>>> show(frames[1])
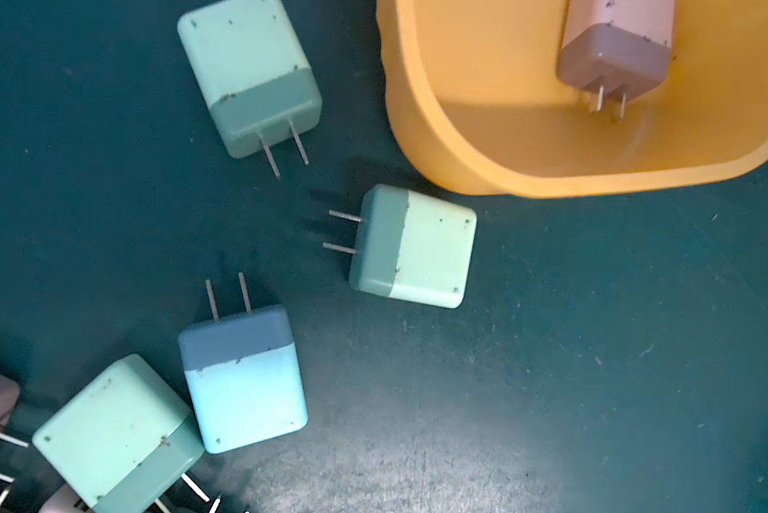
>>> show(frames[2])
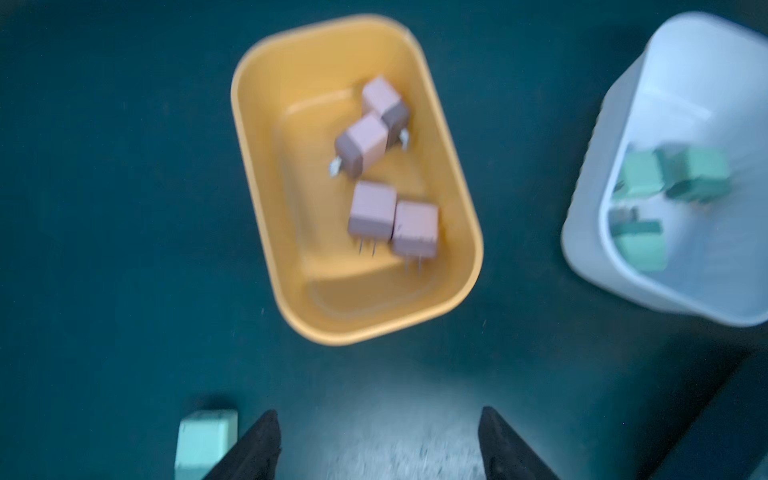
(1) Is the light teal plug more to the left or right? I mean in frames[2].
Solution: right
